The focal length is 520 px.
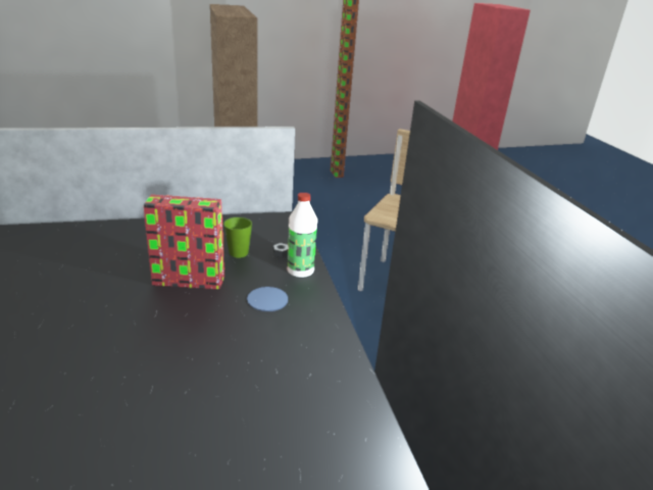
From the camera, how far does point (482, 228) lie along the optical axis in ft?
4.24

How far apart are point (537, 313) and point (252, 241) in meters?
0.79

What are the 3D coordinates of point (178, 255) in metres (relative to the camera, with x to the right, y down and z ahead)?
(-0.354, 0.026, 1.240)

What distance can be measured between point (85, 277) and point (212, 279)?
0.32m

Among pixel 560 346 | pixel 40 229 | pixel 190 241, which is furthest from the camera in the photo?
pixel 40 229

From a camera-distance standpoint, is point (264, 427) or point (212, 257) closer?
point (264, 427)

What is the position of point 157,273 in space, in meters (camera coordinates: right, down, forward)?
(-0.410, 0.068, 1.264)

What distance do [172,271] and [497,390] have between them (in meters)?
0.84

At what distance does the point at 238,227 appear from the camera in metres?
1.44

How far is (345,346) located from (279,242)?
1.581 feet

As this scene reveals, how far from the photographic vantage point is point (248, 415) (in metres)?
0.94

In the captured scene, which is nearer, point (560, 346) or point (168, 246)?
point (560, 346)

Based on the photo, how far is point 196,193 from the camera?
178.7 centimetres

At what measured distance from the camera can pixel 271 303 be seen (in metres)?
1.24

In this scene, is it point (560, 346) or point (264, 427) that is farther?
point (560, 346)

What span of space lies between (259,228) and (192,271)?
0.36 meters

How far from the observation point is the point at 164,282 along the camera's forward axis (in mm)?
1277

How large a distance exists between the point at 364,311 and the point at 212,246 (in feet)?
5.58

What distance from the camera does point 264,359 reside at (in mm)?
1074

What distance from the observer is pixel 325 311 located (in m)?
1.23

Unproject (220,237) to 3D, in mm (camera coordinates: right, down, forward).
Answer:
(-255, -18, 1255)

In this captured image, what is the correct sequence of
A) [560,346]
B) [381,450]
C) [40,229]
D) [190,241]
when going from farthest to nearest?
[40,229]
[190,241]
[560,346]
[381,450]

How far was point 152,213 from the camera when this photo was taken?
118.7 centimetres
